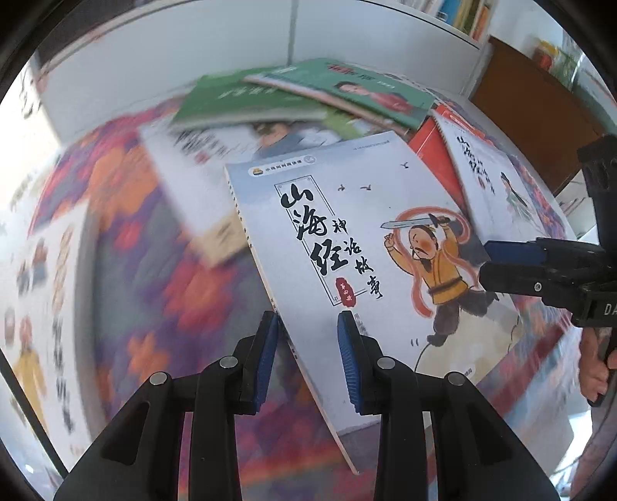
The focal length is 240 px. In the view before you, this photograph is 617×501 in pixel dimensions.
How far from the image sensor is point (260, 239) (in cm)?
15.0

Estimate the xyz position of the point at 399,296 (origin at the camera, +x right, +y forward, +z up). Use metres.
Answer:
(0.059, 0.141, -0.025)

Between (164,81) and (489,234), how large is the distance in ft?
1.68

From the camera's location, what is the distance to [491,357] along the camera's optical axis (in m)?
0.13

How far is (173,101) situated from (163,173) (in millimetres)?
190

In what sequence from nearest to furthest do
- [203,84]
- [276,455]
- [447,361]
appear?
[276,455] < [447,361] < [203,84]

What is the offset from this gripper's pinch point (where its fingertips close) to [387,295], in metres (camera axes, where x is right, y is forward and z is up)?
(0.051, 0.010, 0.011)

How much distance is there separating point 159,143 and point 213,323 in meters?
0.19

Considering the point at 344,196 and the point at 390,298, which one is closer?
the point at 390,298

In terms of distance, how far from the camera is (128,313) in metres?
0.12

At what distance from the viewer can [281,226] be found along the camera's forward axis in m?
0.16

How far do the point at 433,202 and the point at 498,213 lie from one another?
9.7cm

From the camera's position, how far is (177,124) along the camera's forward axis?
0.629ft

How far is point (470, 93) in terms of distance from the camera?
1.403ft

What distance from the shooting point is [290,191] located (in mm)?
169

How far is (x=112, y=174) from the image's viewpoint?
171mm

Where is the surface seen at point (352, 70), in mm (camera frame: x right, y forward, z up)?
(77, 300, 311)

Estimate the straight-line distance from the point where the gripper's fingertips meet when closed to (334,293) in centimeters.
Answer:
2.3

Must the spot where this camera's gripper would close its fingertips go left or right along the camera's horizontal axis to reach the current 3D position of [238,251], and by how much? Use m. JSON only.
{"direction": "left", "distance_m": 0.043}

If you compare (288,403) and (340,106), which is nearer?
(288,403)

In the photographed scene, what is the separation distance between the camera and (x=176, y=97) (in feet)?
0.87

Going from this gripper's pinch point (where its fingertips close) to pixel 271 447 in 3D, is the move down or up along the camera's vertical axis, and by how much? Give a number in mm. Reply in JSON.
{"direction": "down", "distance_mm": 69}

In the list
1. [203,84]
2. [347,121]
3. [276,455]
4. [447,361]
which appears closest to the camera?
[276,455]

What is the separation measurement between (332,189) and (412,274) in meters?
0.09

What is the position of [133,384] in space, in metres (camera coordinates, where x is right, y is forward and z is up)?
(-0.103, 0.097, -0.076)

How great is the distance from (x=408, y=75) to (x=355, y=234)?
0.51m

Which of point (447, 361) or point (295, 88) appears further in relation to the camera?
point (295, 88)
